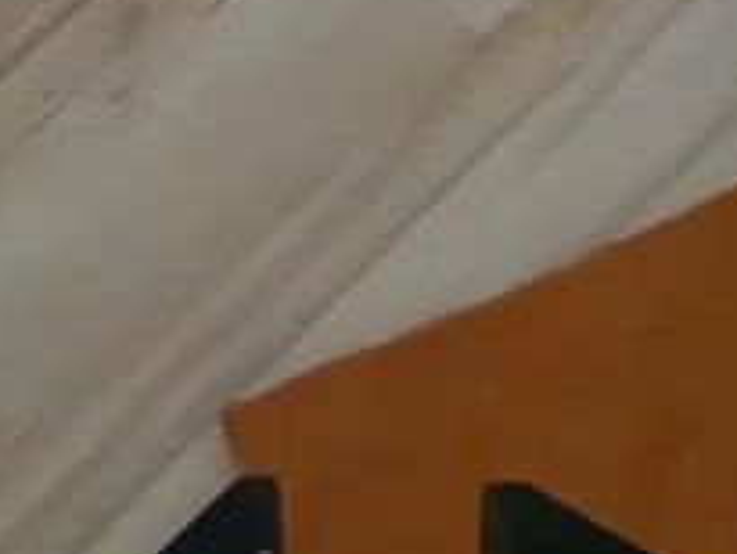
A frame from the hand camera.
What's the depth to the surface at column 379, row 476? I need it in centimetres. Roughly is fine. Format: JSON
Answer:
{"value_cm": 30}
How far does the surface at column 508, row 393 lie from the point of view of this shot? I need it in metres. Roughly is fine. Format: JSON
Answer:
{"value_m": 0.31}
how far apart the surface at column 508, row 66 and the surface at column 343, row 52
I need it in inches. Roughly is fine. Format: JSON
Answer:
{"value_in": 2}
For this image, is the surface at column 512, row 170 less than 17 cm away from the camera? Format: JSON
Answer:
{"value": false}
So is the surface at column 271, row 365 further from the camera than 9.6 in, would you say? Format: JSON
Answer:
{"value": true}
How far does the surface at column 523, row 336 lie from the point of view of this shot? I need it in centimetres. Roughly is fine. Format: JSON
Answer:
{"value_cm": 31}
